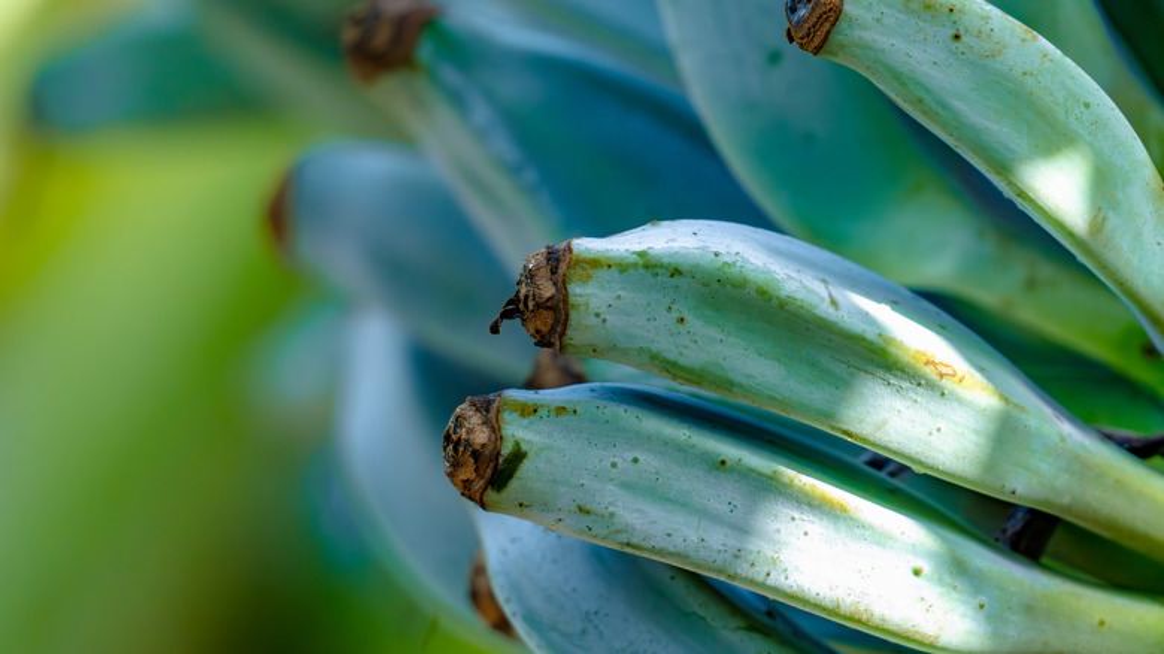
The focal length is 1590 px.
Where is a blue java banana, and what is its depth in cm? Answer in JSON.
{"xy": [402, 465], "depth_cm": 46.0}
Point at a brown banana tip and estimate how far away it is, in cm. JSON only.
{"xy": [473, 445], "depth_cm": 29.8}
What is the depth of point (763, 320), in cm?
29.7
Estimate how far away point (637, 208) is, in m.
0.393
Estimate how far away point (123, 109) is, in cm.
55.8
